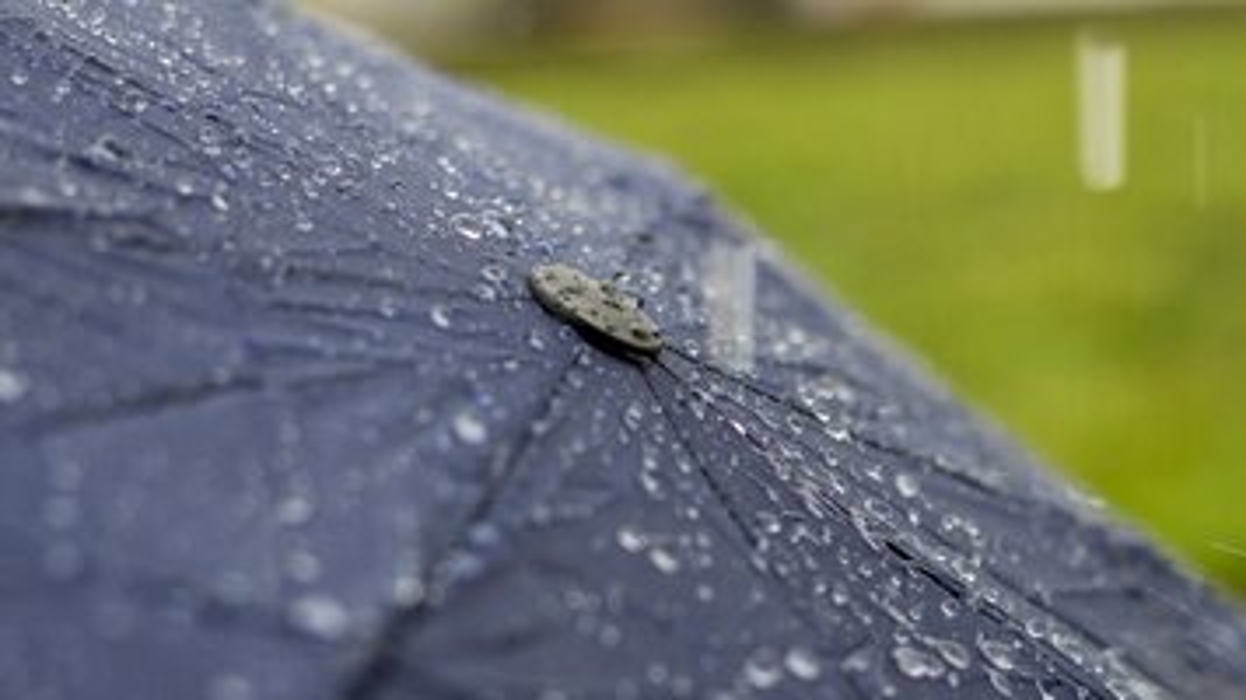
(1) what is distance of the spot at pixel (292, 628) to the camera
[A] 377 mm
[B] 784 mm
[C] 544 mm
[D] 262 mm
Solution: C
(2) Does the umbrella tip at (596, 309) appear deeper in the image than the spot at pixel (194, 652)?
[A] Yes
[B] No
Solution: A
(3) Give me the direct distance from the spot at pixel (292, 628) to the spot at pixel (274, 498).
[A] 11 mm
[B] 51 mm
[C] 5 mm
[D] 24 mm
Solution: D
